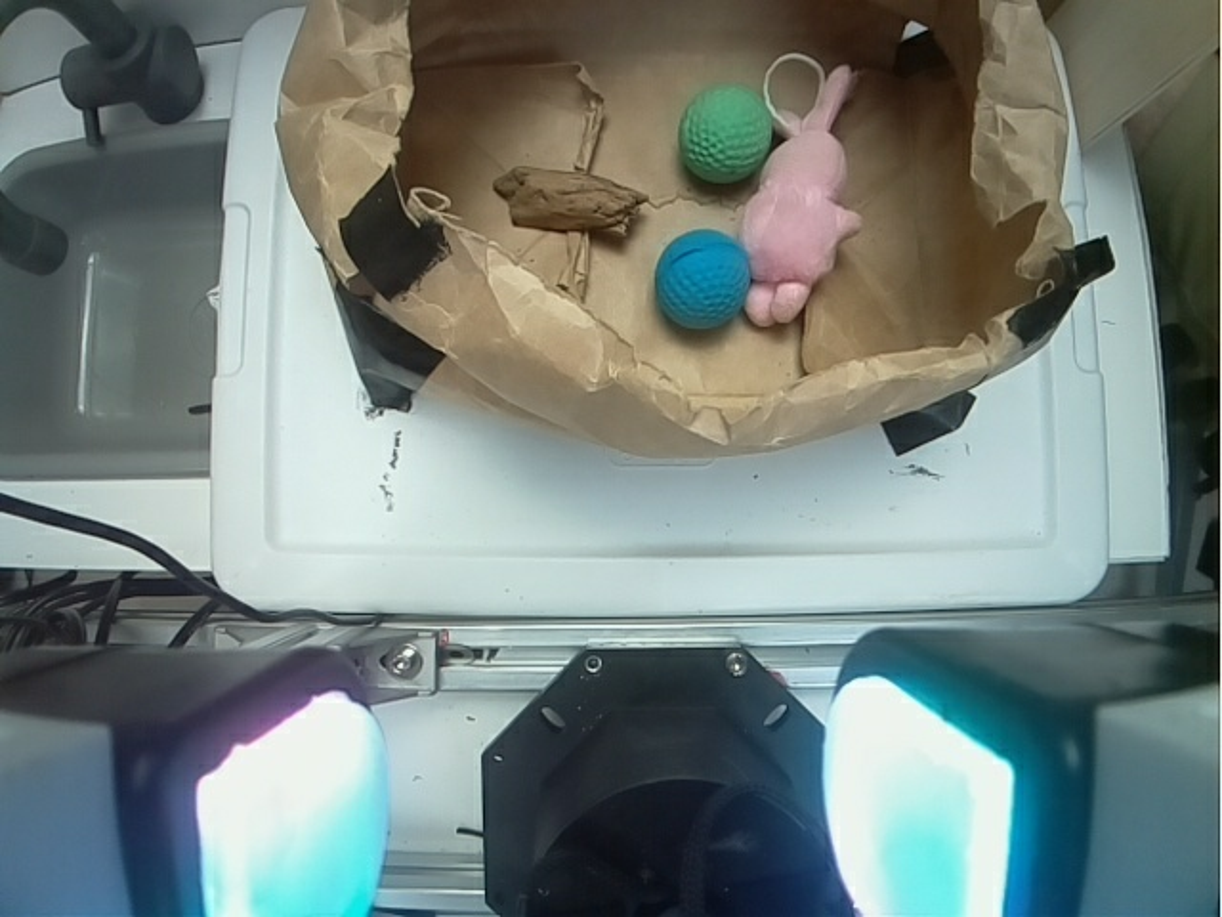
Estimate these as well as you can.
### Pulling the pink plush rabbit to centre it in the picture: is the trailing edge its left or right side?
right

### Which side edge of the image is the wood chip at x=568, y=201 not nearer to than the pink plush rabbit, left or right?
right

